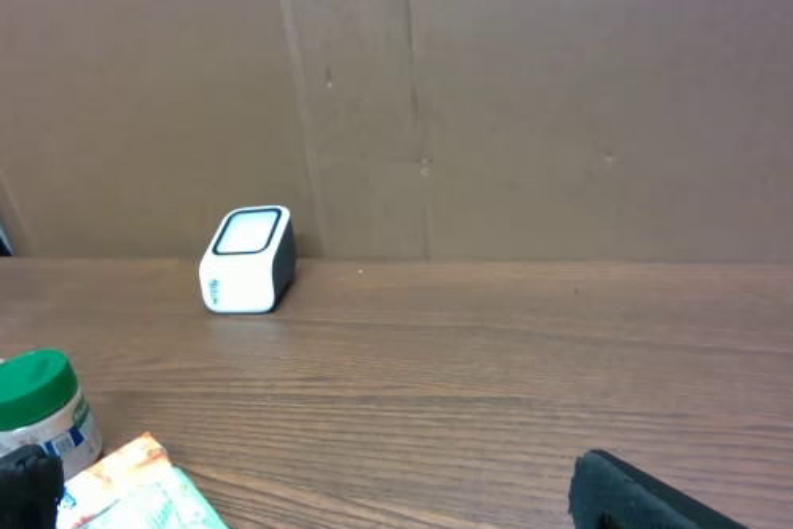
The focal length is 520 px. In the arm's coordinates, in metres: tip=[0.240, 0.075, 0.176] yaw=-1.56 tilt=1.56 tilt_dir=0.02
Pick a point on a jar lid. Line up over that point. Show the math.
Jar lid: pixel (24, 389)
Spot straight below the gripper: below the picture
Gap right in the picture ≈ -0.223 m
Gap up in the picture ≈ 0.207 m
Picture right, in the arm's axes = (cos(yaw), sin(yaw)) = (cos(-1.56), sin(-1.56)) = (0.011, -1.000)
Picture up, in the arm's axes = (-sin(yaw), cos(yaw)) = (1.000, 0.011)
Move = gap right × picture right + gap up × picture up = -0.223 × (0.011, -1.000) + 0.207 × (1.000, 0.011) = (0.205, 0.225) m
New position = tip + move = (0.240, 0.075) + (0.205, 0.225) = (0.445, 0.300) m
Distance to move = √(0.205² + 0.225²) = 0.304 m
Lined up before the move (within 0.02 m)? 0.304 ≥ 0.02, so no
